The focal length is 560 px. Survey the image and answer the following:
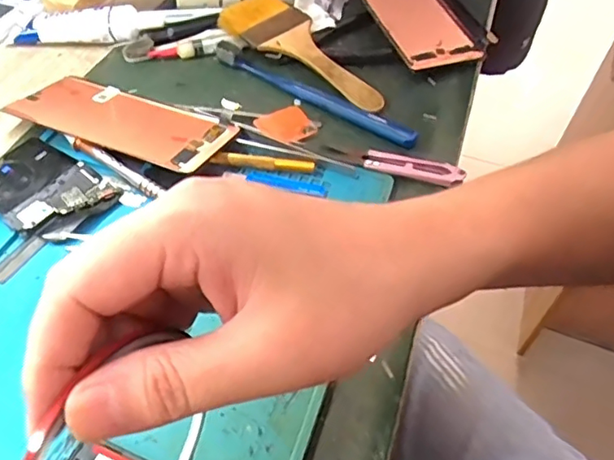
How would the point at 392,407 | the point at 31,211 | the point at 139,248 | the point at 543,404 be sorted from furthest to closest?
the point at 543,404 → the point at 31,211 → the point at 392,407 → the point at 139,248

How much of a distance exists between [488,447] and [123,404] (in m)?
0.45

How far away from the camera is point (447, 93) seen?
0.46 m

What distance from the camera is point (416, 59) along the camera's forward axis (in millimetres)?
470

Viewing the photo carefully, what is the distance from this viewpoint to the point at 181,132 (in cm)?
39.0

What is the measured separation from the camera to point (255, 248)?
0.520 ft

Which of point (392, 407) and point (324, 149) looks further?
point (324, 149)

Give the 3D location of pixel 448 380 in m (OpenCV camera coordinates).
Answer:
(0.139, 0.149, 0.563)

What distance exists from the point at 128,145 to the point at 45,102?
87mm

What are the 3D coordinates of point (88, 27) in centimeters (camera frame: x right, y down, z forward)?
(-18.9, -17.5, 47.2)

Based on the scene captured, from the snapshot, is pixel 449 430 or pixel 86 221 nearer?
pixel 86 221

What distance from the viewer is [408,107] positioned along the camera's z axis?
446mm

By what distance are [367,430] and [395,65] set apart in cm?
31.1

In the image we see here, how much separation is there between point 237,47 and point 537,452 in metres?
0.44

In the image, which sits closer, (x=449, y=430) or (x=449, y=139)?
(x=449, y=139)

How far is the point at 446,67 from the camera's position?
1.546ft

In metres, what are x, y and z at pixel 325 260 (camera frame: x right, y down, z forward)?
(0.005, 0.009, 0.164)

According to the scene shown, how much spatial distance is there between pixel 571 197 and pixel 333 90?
0.833 ft

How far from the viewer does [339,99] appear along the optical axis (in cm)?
44.2

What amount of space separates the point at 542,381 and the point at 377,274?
3.929 ft

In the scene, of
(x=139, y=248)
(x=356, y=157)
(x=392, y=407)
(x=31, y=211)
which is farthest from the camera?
(x=356, y=157)

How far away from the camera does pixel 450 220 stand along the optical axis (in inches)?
7.58

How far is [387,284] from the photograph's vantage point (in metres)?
0.17
